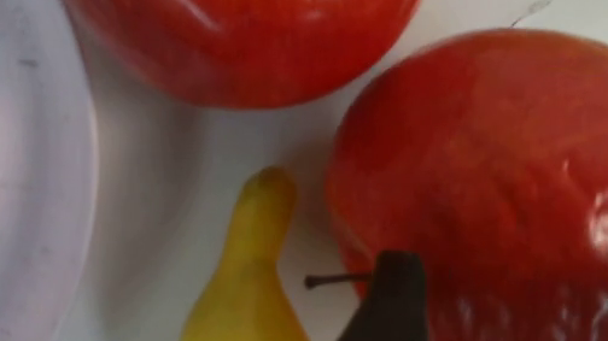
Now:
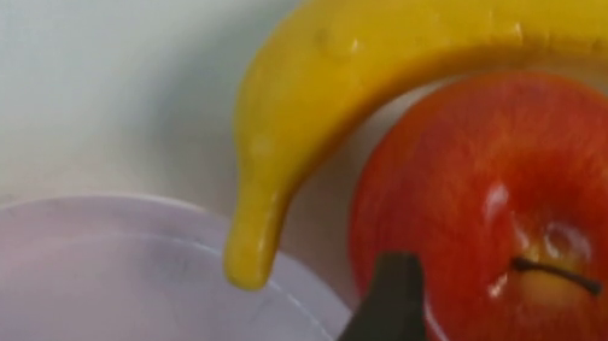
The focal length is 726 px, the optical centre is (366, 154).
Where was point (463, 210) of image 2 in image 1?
out of view
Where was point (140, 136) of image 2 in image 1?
out of view
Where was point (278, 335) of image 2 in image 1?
out of view
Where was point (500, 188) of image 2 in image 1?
out of view
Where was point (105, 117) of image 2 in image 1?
out of view
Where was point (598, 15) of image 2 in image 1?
out of view
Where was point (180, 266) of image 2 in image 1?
out of view
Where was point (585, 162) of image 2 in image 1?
out of view
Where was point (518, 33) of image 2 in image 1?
out of view
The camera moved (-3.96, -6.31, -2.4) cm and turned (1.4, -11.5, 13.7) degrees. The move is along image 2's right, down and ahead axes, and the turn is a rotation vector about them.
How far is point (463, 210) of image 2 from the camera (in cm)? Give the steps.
In image 1: out of view, so can't triangulate
Depth by eye: about 15.0 cm
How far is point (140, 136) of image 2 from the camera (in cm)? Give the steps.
In image 1: out of view, so can't triangulate
Depth by eye: about 23.0 cm
